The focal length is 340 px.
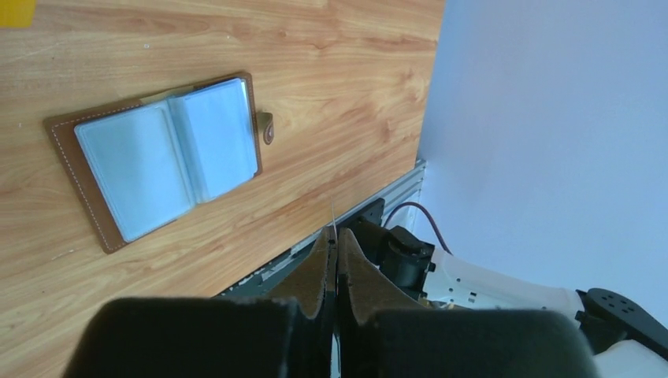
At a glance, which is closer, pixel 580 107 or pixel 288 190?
pixel 288 190

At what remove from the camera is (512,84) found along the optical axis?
0.64m

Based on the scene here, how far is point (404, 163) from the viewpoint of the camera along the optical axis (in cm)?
69.9

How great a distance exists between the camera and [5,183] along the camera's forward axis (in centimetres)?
19.5

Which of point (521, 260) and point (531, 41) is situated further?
point (521, 260)

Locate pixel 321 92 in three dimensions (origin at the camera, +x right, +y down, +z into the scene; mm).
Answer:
(-22, -119, 405)

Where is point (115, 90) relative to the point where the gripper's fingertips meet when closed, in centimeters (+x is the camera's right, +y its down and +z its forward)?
(-14.9, -8.5, 7.6)

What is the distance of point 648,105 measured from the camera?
1.755ft

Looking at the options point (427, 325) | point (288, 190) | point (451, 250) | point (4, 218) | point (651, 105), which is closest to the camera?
point (427, 325)

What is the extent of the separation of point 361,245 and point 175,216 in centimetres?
31.2

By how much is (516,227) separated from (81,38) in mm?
765

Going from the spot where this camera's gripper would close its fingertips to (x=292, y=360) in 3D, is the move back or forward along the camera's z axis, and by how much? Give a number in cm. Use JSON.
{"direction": "back", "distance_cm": 11.3}

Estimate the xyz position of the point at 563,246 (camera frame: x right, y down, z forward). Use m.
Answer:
(0.452, 0.108, 0.682)

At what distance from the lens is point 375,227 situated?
21.31 inches

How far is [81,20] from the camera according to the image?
198 millimetres

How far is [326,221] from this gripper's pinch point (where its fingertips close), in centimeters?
36.5

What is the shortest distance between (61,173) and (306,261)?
8.10 inches

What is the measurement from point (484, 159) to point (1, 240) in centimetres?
72.8

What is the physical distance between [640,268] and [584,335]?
332 mm

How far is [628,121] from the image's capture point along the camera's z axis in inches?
21.91

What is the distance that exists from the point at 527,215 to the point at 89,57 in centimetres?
74.7

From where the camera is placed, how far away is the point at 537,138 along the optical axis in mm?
643

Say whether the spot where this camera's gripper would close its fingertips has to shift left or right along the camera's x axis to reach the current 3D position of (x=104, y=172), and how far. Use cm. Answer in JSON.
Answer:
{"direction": "left", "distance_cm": 15.7}

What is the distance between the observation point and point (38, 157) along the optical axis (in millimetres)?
203

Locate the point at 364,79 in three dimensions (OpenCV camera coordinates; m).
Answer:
(0.033, -0.157, 0.470)

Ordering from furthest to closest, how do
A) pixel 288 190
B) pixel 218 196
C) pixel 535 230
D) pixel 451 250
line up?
1. pixel 451 250
2. pixel 535 230
3. pixel 288 190
4. pixel 218 196

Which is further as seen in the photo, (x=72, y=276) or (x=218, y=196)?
(x=218, y=196)
